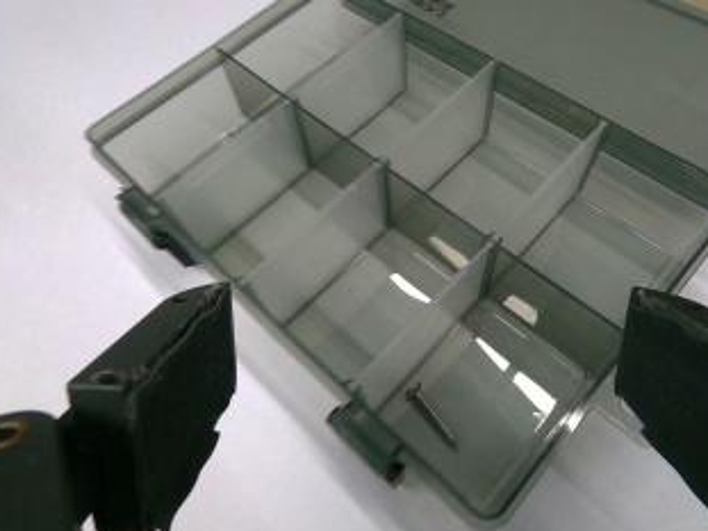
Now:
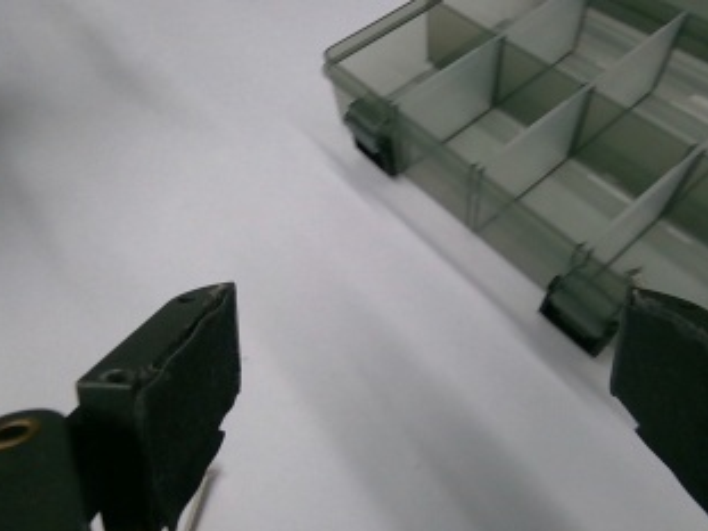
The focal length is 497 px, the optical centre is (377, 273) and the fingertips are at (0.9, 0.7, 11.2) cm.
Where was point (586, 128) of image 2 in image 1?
[394, 200]
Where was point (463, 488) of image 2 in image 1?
out of view
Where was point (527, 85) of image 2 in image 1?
[333, 151]
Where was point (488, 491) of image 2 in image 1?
out of view
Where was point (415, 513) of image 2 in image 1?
out of view
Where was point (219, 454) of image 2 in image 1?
out of view
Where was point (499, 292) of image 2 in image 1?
[302, 405]
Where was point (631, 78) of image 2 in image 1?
[449, 133]
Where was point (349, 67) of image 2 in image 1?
[115, 150]
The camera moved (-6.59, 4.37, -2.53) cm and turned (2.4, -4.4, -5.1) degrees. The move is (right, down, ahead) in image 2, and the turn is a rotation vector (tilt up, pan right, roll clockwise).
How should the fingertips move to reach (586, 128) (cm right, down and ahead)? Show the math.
Match in image 1: (394, 200)
Lens distortion: small
Without the rotation = (394, 200) rotated by (-2.4, 4.4, 5.1) degrees = (438, 224)
Parallax in x = 438 - 586 = -148 px
Pixels from centre = 438 - 377 = 61 px
Depth = (focal length * move right - pixels from centre * move ahead) / parallax = (497 * (-6.59) - 61 * (-2.53)) / (-148) = (-3275.23 - (-154.33)) / (-148) = -3120.9 / (-148) = 21.1 cm
Right of the camera = (x - centre x) * depth / focal length = (586 - 377) * 21.1 / 497 = 8.9 cm
Down from the camera = (y - centre y) * depth / focal length = (128 - 273) * 21.1 / 497 = -6.2 cm
Offset = (right, down, depth) - fingertips = (8.9, -6.2, 21.1) - (0.9, 0.7, 11.2) = (8.0, -6.9, 9.9) cm
Would closing now pinch that exact spot? no
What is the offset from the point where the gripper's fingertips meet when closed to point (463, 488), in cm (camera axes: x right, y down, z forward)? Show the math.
Match in image 1: out of view, so can't triangulate
Depth: about 16.5 cm
Right of the camera = (x - centre x) * depth / focal length = (463 - 377) * 16.5 / 497 = 2.9 cm
Down from the camera = (y - centre y) * depth / focal length = (488 - 273) * 16.5 / 497 = 7.1 cm
Offset = (right, down, depth) - fingertips = (2.9, 7.1, 16.5) - (0.9, 0.7, 11.2) = (2.0, 6.4, 5.3) cm
Would closing now pinch that exact spot? no
